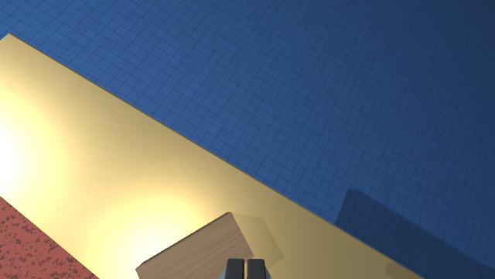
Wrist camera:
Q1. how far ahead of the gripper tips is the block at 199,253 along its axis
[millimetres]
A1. The block at 199,253: 84mm.

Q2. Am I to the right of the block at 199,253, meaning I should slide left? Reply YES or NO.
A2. YES

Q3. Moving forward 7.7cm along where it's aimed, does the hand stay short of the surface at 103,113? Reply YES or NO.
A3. YES

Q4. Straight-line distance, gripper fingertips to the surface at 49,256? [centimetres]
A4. Approximately 18.1cm.

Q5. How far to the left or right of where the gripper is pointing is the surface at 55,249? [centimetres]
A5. Maybe 15.0cm to the left.

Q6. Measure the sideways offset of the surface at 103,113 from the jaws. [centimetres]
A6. Should be 13.4cm to the left.

